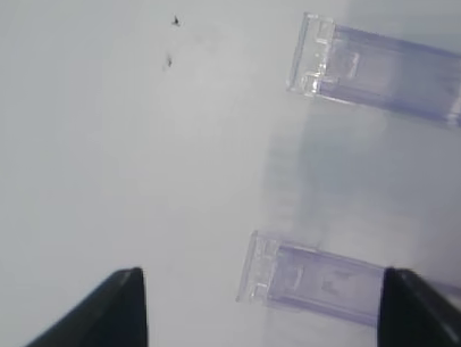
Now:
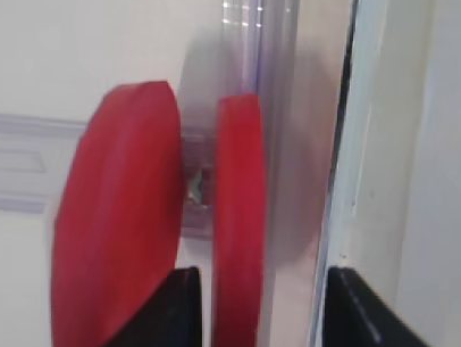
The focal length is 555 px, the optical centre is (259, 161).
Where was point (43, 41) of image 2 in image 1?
out of view
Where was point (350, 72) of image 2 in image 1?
out of view
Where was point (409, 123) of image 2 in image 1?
out of view
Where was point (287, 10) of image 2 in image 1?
out of view
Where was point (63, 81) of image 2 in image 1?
out of view
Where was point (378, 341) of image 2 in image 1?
on the gripper
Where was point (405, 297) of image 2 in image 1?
out of view
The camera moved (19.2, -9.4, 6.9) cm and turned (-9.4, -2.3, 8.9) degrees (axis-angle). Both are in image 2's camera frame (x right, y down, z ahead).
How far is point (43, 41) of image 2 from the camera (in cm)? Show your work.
Match in image 1: out of view, so can't triangulate
Depth: about 17.2 cm
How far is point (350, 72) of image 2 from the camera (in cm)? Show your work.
Match in image 1: out of view, so can't triangulate
Depth: about 16.7 cm
